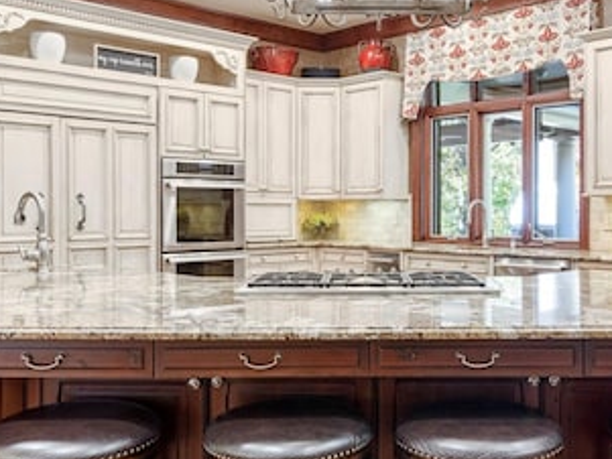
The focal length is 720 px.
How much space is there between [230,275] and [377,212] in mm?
1492

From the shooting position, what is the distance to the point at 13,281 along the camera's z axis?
2968 mm

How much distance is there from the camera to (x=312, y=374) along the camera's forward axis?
1.81 metres

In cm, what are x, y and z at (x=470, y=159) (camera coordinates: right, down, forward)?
(136, -58, 583)

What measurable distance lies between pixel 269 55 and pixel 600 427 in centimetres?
480

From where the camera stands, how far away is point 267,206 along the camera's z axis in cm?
617

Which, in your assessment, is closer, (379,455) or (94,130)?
(379,455)

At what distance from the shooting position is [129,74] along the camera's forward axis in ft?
17.0

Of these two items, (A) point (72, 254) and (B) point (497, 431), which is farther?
(A) point (72, 254)

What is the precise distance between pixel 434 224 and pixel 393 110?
1038 millimetres

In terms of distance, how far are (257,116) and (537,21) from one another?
7.78 ft

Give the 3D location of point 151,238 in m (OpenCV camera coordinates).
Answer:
(-1.08, 0.06, 5.29)

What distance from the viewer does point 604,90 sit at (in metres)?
4.55

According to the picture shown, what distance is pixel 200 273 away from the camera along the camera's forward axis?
559 centimetres

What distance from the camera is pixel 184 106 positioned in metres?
5.46

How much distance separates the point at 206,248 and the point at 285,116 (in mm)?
1411

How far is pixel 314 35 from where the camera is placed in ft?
22.4

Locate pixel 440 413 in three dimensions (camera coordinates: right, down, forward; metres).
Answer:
(0.35, 0.48, 1.85)

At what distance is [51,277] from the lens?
10.1 ft

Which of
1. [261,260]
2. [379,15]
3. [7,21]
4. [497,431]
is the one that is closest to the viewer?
[497,431]

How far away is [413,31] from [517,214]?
5.93 feet

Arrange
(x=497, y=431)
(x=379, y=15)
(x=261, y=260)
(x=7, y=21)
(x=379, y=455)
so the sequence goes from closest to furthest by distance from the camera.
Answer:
(x=497, y=431)
(x=379, y=455)
(x=379, y=15)
(x=7, y=21)
(x=261, y=260)

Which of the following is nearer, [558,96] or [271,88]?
[558,96]
